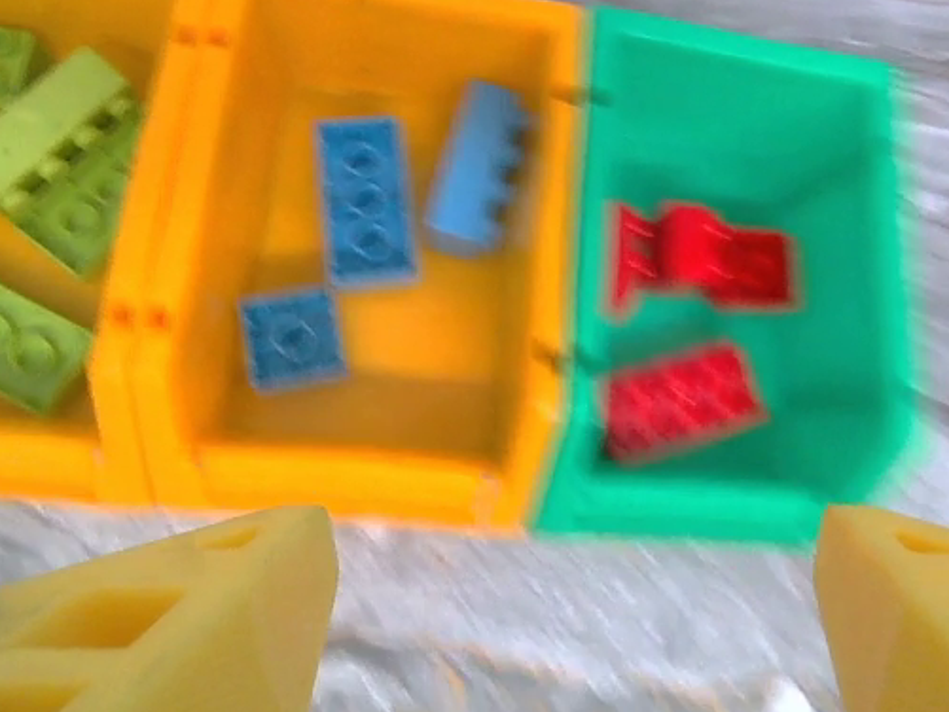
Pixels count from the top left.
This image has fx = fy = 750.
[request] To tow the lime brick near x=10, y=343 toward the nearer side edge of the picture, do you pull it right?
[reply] No.
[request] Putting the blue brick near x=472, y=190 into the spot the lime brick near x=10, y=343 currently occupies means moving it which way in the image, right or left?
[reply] Left.
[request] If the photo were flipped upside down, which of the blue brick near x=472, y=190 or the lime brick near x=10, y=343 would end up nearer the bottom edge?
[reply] The blue brick.
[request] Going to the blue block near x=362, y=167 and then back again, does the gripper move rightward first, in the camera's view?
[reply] No.
